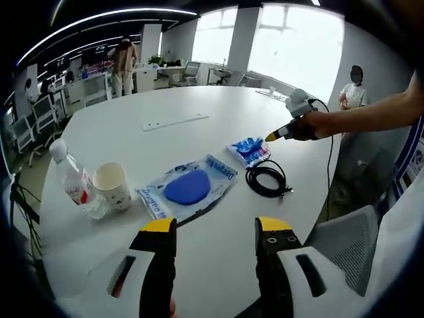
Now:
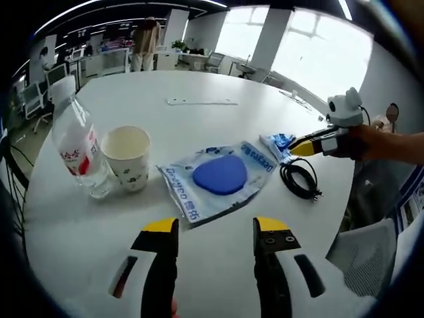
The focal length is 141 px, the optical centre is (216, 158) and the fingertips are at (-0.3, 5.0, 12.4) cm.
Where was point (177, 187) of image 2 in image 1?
[151, 203]
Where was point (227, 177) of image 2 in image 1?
[192, 190]
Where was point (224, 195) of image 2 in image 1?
[190, 204]
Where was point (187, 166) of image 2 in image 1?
[159, 185]
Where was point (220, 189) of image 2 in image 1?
[187, 200]
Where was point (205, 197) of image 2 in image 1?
[174, 208]
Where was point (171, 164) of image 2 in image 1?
[146, 186]
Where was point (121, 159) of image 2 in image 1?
[108, 190]
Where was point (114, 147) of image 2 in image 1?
[102, 181]
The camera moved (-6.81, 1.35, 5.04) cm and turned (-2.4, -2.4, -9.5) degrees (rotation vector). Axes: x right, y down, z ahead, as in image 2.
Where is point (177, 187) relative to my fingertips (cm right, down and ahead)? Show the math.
Match in image 1: (151, 203)
Lens distortion: too large to triangulate
Estimated depth ≈ 19.5 cm
Right of the camera ≈ -5.6 cm
Down from the camera ≈ 4.2 cm
Offset = (right, down, depth) − fingertips = (-5.6, 4.2, 19.5) − (-0.3, 5.0, 12.4) = (-5.3, -0.8, 7.1) cm
Between the fingers? no
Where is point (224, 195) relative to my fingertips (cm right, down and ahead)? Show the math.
Match in image 1: (190, 204)
Lens distortion: too large to triangulate
Estimated depth ≈ 22.1 cm
Right of the camera ≈ 1.4 cm
Down from the camera ≈ 6.0 cm
Offset = (right, down, depth) − fingertips = (1.4, 6.0, 22.1) − (-0.3, 5.0, 12.4) = (1.7, 1.0, 9.7) cm
Between the fingers? no
